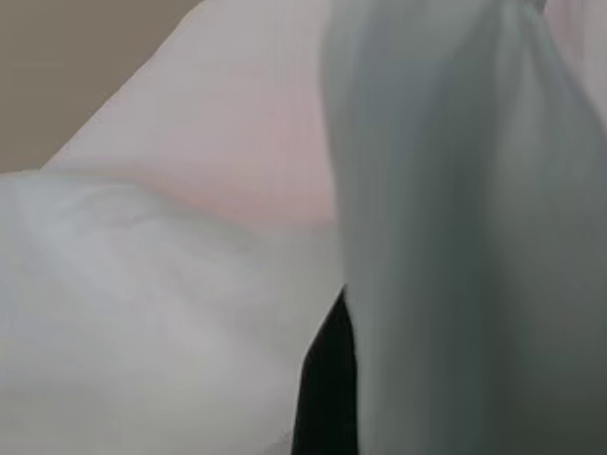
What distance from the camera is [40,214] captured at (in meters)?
0.153

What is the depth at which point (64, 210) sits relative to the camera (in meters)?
0.151

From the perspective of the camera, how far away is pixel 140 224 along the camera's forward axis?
14.6 cm

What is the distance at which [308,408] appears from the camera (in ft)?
0.247

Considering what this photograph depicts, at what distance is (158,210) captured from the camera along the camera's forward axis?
0.148m

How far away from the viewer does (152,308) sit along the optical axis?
0.464ft
